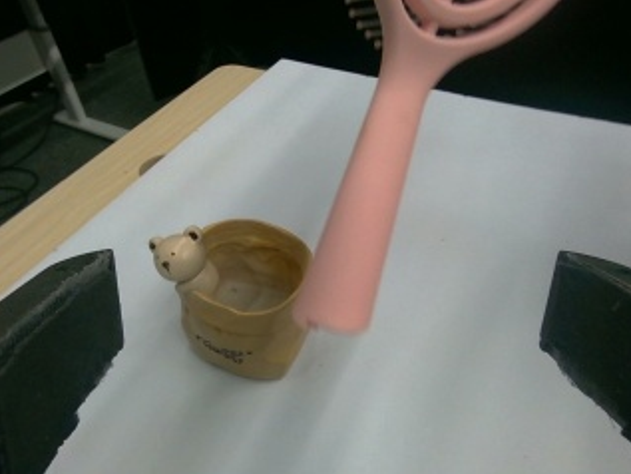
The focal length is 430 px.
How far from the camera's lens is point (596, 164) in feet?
1.441

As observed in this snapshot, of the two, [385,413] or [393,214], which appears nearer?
[393,214]

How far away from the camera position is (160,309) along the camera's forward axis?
314mm

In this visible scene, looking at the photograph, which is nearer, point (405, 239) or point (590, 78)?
point (405, 239)

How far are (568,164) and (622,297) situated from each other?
17.02 inches

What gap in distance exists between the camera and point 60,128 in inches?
68.95

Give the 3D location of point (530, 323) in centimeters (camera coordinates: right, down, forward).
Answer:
(15.0, 6.1, 31.0)

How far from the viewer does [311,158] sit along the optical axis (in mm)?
444

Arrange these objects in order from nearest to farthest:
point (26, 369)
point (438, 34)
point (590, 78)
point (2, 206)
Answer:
point (26, 369)
point (438, 34)
point (590, 78)
point (2, 206)

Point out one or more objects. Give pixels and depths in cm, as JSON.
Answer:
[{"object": "hairbrush", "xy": [373, 186], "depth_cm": 14.9}, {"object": "cup", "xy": [245, 297], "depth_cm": 29.1}]

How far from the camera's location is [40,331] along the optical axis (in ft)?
0.202

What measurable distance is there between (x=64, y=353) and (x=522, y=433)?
0.877 ft

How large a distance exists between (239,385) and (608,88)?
2.068 ft

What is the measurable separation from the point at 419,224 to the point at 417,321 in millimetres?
100

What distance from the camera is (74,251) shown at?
1.158ft

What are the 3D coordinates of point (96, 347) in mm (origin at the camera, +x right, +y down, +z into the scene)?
(-40, 20, 77)

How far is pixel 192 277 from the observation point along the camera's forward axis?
225 millimetres

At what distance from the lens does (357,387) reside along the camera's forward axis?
0.275 m
